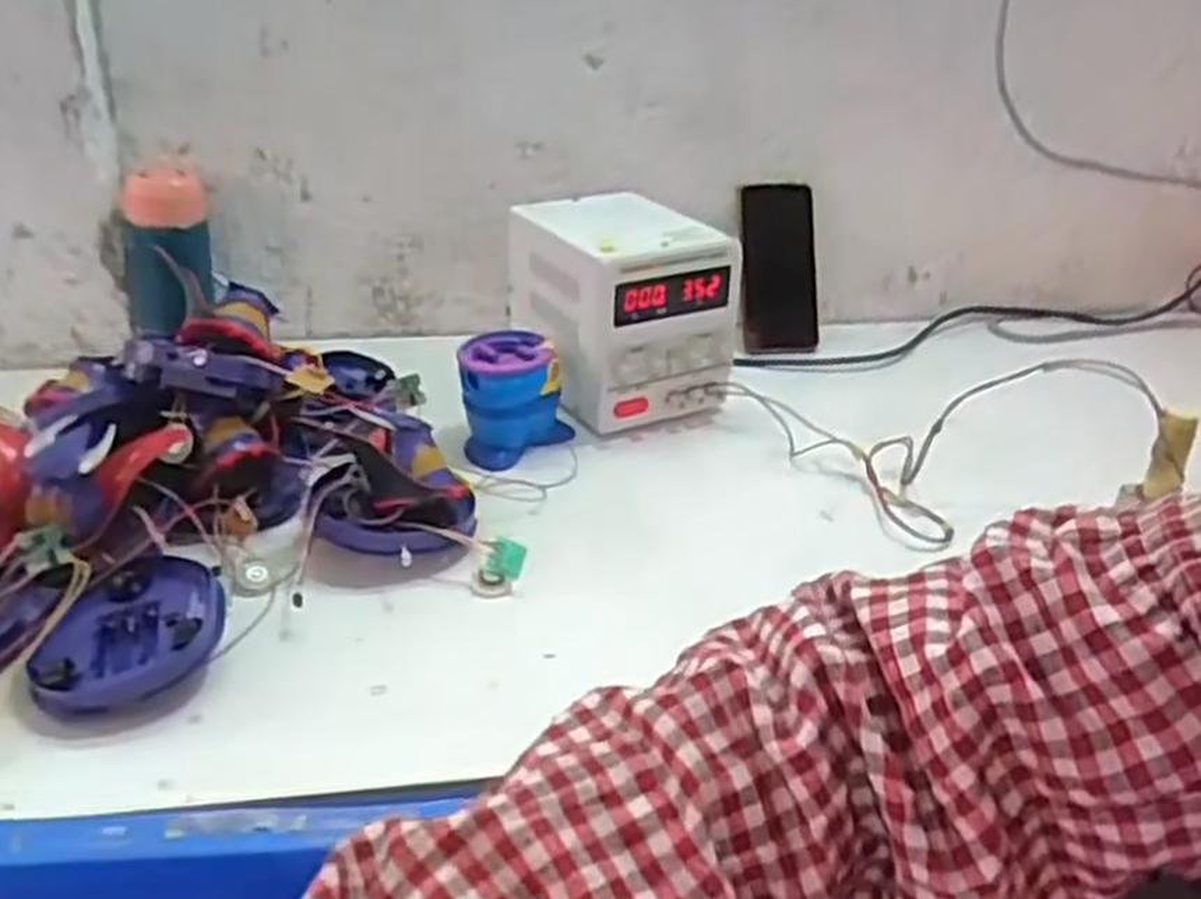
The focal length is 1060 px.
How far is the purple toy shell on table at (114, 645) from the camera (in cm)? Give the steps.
Opposite edges: (31, 697), (220, 581)
True size ≈ 12.6 cm
Apparent size = √((220 − 31)² + (697 − 581)²) = 222 px
Distance from the camera = focal length × true size / apparent size = 1060 × 12.6 / 222 = 60.2 cm
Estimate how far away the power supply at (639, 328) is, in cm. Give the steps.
Opposite edges: (621, 192), (621, 432)
True size ≈ 20.9 cm
Apparent size = 432 − 192 = 240 px
Distance from the camera = focal length × true size / apparent size = 1060 × 20.9 / 240 = 92.3 cm
